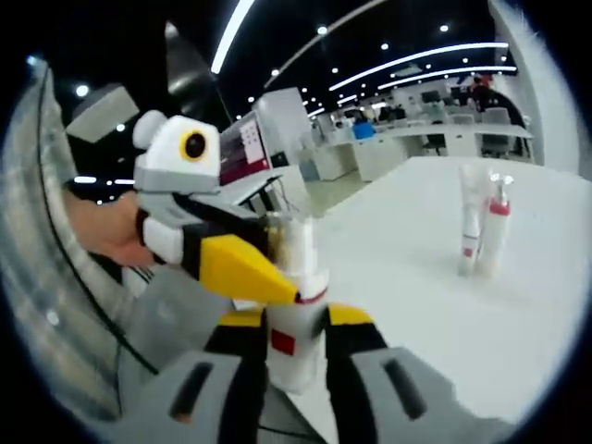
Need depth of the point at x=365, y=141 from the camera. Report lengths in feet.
8.7 feet.

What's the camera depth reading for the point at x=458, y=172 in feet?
1.9 feet.

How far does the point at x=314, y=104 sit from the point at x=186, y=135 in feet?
19.3 feet.

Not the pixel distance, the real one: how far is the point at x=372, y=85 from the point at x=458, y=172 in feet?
19.0 feet.

